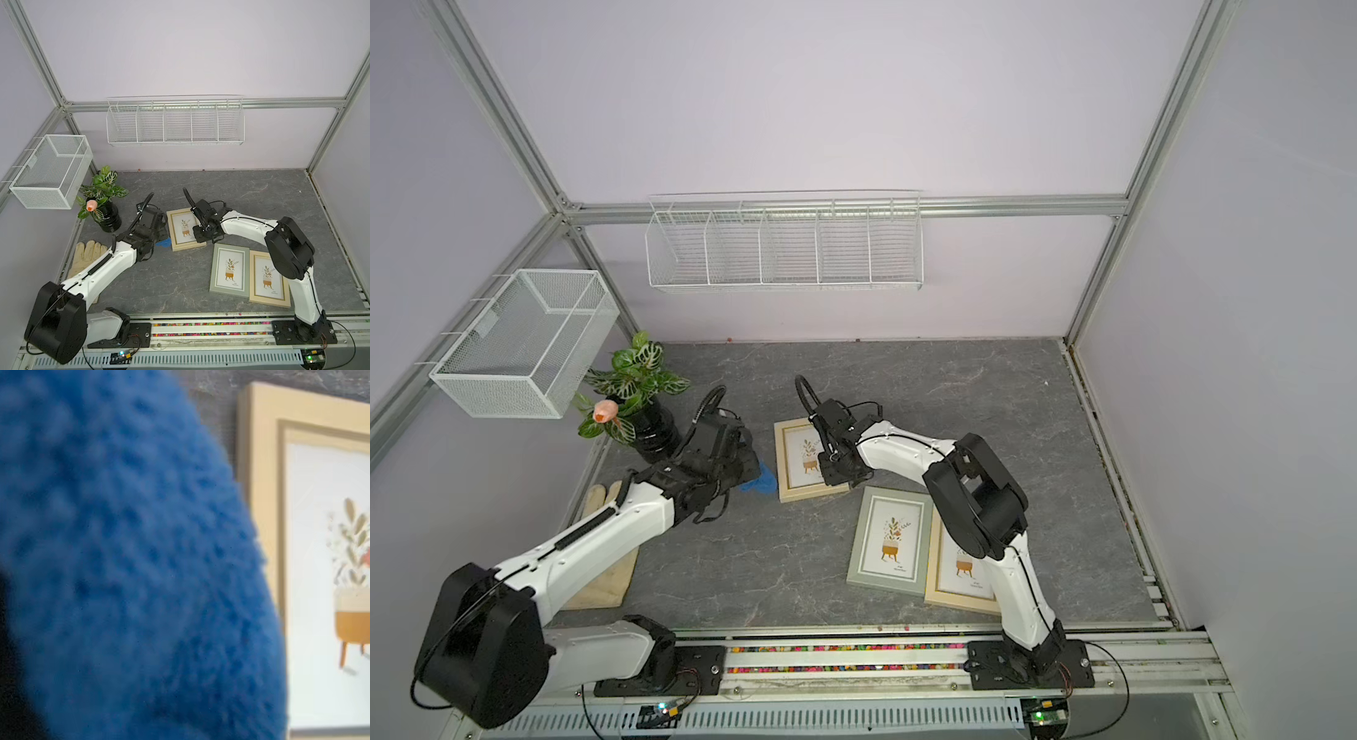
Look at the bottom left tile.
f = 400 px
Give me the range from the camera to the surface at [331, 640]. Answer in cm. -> Approx. 21.5 cm.
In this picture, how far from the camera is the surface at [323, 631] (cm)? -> Approx. 21.5 cm.
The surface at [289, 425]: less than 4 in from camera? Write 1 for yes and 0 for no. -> 0
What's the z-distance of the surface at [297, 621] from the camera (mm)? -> Approx. 211 mm.
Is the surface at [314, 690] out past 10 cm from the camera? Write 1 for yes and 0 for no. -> 1
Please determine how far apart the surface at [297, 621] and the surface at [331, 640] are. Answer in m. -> Approx. 0.021 m.
